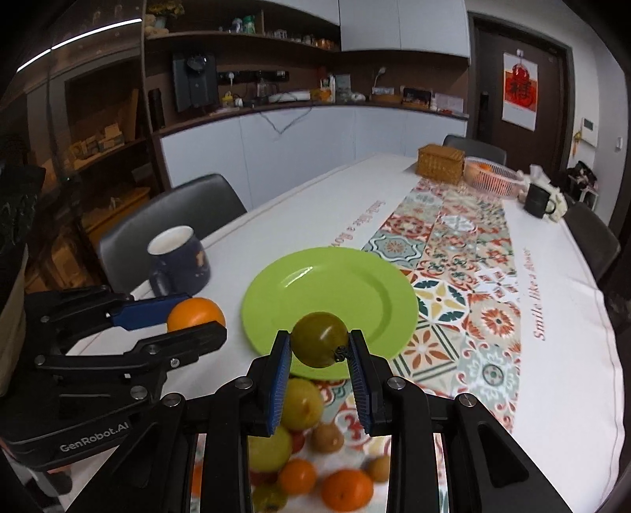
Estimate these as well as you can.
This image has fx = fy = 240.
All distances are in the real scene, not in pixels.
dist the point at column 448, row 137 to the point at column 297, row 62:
138.8 cm
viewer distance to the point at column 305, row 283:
34.9 cm
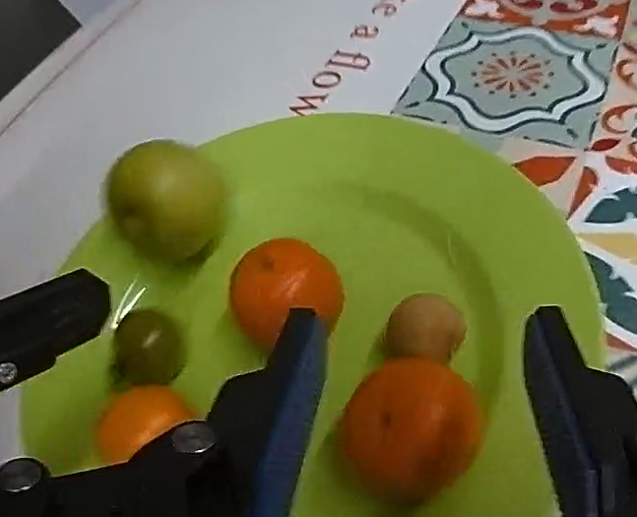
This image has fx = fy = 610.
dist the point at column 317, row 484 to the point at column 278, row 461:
11.2 cm
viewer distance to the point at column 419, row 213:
24.1 cm
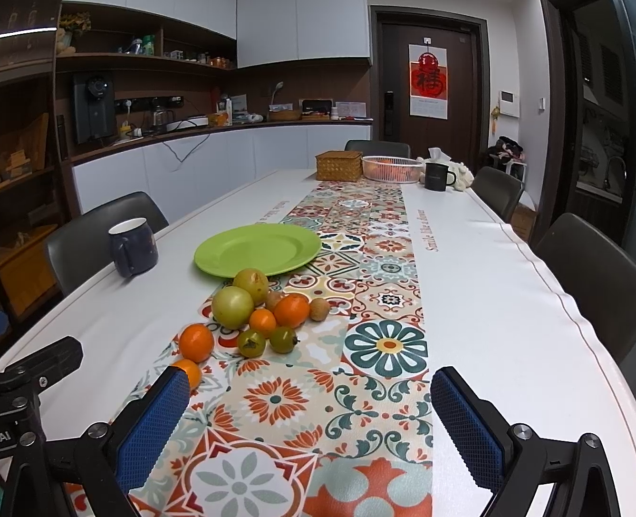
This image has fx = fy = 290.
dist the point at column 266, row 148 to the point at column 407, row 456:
229.6 cm
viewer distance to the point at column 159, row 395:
8.0 cm
